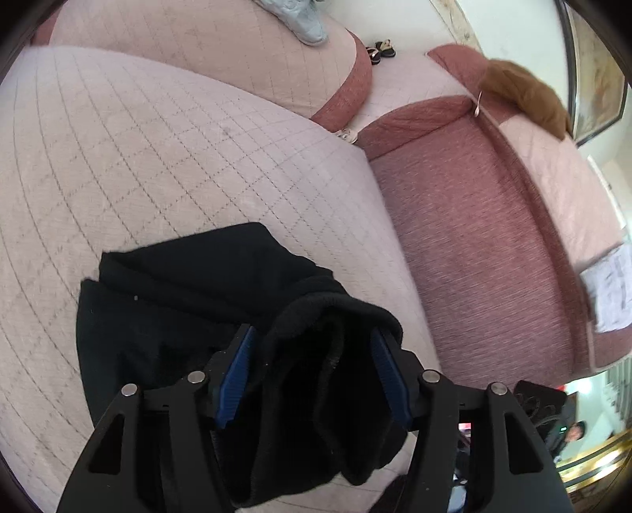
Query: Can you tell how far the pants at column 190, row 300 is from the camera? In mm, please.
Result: 146 millimetres
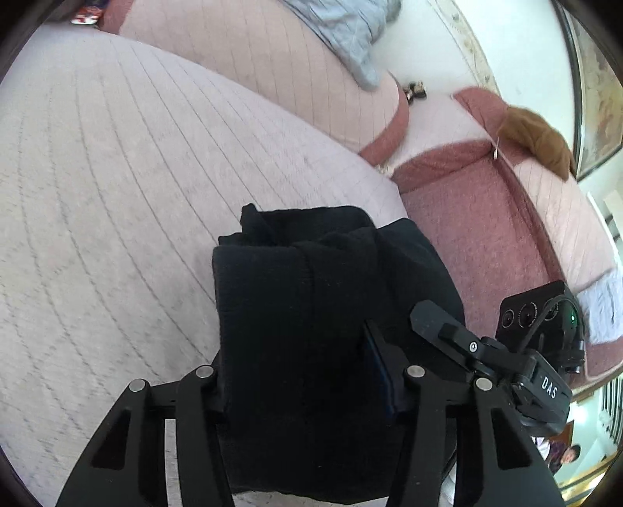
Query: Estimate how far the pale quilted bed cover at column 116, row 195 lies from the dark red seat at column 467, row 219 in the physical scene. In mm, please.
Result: 735 millimetres
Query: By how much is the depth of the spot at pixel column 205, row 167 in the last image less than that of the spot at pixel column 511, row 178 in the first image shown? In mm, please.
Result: 197 millimetres
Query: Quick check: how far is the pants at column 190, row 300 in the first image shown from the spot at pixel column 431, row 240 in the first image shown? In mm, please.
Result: 521 millimetres
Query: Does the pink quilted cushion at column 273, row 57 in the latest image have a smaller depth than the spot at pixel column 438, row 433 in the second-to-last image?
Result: nope
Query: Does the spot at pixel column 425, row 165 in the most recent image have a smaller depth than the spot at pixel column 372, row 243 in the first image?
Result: nope
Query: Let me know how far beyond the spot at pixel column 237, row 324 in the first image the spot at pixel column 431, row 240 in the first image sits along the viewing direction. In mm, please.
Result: 353 millimetres
